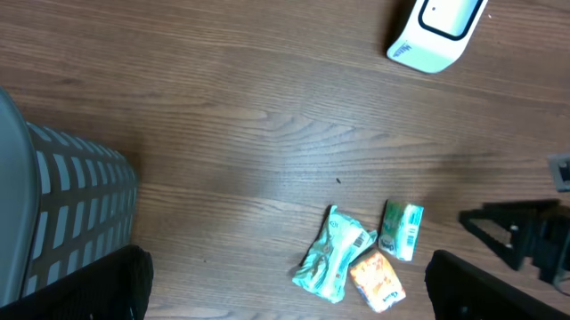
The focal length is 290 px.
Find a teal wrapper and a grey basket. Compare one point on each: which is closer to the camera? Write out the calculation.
Teal wrapper: pixel (345, 239), depth ≈ 39.6 cm
Grey basket: pixel (76, 228), depth ≈ 20.7 cm
Compare the depths: 20.7 < 39.6
Answer: grey basket
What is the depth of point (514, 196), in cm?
46.4
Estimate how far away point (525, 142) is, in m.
0.467
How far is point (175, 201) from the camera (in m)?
0.394
